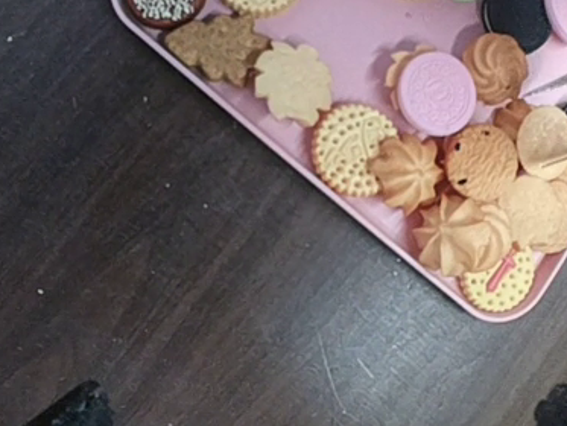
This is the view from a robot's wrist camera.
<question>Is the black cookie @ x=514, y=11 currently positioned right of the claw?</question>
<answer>Yes</answer>
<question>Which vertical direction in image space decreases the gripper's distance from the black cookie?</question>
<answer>Up</answer>
